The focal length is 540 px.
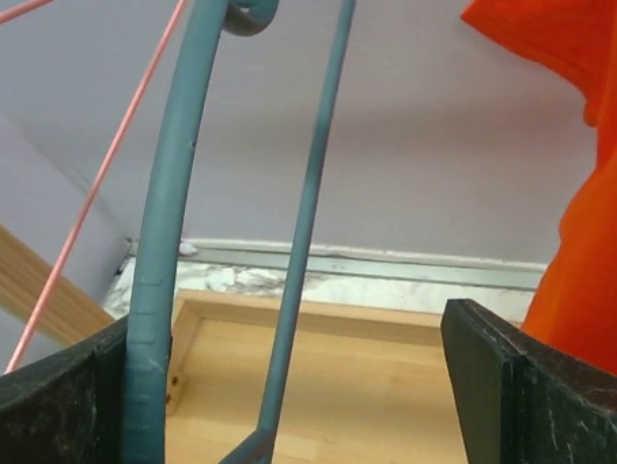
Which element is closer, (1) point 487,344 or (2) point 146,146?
(1) point 487,344

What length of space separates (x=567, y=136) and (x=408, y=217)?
8.02 inches

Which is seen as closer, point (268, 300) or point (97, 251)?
point (268, 300)

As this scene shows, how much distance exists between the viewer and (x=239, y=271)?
29.10 inches

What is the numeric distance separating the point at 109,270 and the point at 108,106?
305 mm

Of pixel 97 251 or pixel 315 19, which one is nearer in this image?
pixel 315 19

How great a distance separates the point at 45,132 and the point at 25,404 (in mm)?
690

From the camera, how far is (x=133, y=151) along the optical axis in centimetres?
67.5

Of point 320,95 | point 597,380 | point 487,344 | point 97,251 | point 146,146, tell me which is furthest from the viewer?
point 97,251

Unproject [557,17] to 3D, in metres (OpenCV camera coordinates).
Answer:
(0.166, -0.143, 0.350)

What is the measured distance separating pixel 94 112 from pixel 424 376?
0.474m

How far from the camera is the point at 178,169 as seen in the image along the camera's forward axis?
0.117 metres

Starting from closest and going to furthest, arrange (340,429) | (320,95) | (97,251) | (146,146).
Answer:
(320,95), (340,429), (146,146), (97,251)

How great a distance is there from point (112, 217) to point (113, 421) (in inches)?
30.32

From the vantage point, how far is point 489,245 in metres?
0.618

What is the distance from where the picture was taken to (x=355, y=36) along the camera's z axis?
0.445 meters

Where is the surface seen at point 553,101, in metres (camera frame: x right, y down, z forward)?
(0.205, -0.109, 0.439)

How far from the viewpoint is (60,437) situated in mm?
84

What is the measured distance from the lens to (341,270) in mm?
690

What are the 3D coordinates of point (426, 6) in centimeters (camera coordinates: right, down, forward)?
(9.0, -17.1, 40.5)

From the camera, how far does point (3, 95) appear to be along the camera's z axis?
0.643 metres

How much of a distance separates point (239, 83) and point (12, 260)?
0.255m

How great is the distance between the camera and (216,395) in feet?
2.022
